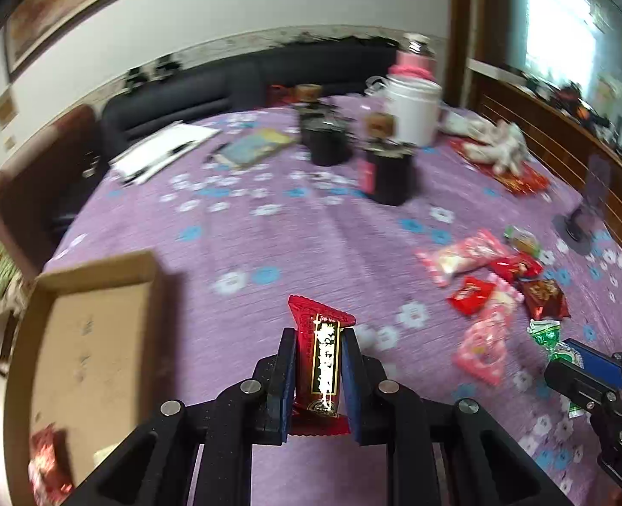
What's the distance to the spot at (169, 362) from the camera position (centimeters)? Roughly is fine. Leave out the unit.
17
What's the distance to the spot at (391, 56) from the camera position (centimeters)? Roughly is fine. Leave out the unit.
111
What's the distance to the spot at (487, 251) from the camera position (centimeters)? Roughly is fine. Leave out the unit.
21
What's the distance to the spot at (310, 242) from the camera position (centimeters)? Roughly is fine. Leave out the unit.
24
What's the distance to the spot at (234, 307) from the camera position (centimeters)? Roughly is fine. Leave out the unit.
20
